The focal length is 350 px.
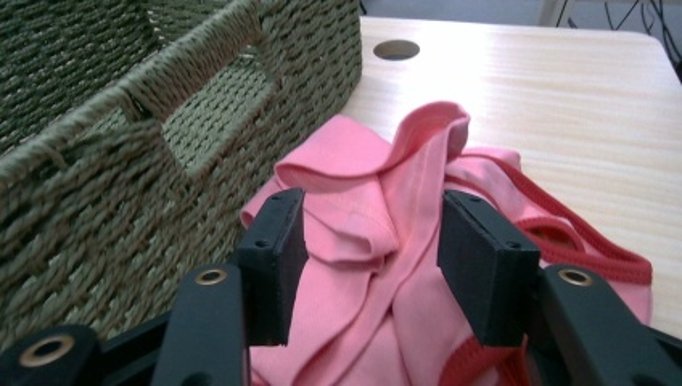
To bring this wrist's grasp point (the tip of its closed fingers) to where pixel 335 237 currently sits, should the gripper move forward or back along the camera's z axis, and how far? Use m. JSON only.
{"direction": "forward", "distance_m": 0.061}

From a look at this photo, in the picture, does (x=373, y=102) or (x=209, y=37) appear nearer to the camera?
(x=209, y=37)

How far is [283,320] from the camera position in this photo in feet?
0.25

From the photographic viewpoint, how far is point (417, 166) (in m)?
0.16

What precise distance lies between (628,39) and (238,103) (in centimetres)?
39.3

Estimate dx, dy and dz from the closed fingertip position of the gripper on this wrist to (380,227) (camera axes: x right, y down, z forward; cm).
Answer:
(0.9, 0.9, 4.5)

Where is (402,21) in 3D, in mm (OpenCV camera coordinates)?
(76, -208, 424)

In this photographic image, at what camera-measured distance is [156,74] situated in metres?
0.13

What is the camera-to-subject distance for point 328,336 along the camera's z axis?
0.14 meters

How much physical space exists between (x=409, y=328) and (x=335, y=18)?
0.745 ft

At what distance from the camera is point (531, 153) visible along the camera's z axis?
0.25 meters

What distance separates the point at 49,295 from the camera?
112mm

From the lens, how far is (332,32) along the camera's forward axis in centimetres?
26.1

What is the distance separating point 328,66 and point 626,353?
0.25m

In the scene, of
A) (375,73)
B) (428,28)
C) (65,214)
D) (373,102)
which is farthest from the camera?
(428,28)

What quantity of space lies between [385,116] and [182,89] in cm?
18.5

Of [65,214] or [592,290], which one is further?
[65,214]

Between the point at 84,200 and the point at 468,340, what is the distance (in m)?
0.14

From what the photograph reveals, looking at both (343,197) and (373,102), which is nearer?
(343,197)

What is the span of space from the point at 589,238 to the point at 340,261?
131mm

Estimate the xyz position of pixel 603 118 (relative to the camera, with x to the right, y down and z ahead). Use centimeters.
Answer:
(20.7, -5.9, 27.2)

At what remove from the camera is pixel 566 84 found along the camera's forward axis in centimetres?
30.6

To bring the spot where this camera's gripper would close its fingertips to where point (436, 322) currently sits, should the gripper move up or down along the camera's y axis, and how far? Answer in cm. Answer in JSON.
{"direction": "down", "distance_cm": 3.8}

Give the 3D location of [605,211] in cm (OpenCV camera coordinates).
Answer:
(16.3, 1.1, 21.3)

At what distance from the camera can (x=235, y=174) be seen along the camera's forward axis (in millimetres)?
186

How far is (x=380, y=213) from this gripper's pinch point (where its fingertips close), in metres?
0.06

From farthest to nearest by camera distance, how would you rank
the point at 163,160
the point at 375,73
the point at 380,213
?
the point at 375,73 > the point at 380,213 > the point at 163,160
